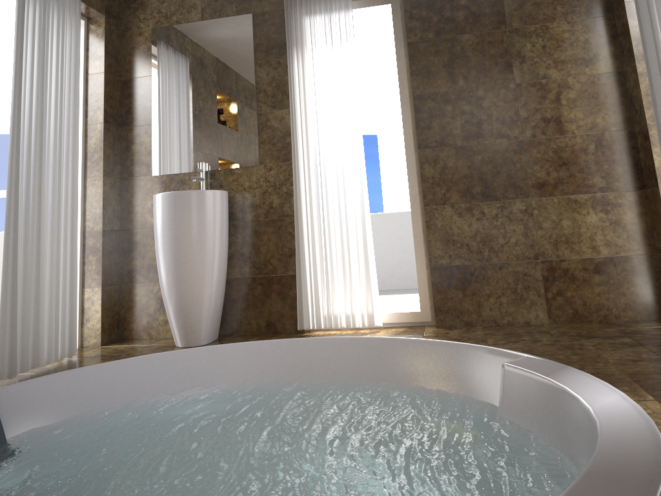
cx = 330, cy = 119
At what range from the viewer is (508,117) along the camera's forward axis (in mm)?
3440

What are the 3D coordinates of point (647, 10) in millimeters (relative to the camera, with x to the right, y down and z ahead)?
(1590, -550, 2802)

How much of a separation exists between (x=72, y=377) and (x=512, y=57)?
9.43ft

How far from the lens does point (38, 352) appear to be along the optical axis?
288 centimetres

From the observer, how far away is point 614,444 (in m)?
0.96

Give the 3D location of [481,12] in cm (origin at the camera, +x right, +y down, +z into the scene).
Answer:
(97, -69, 359)

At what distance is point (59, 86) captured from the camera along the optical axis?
10.9 feet

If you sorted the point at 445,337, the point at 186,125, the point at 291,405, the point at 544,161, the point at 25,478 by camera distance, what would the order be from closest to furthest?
1. the point at 25,478
2. the point at 291,405
3. the point at 445,337
4. the point at 544,161
5. the point at 186,125

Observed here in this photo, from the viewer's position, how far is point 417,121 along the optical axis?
3549mm

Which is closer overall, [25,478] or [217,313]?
[25,478]

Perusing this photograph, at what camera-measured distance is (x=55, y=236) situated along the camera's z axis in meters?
3.11

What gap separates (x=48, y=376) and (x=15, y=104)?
5.37 feet

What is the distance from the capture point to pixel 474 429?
1.43 metres

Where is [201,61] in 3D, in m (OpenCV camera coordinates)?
(-0.91, -0.41, 3.93)

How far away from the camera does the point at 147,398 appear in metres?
1.90

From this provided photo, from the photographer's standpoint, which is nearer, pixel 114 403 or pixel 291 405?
pixel 291 405

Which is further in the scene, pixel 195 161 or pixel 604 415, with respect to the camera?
pixel 195 161

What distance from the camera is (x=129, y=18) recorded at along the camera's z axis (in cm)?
412

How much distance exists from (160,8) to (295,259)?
81.3 inches

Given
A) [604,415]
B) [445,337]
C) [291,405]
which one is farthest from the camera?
[445,337]

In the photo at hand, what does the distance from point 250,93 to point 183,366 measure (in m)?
2.08

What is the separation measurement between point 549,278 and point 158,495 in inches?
104

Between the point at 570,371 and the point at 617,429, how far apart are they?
42 cm
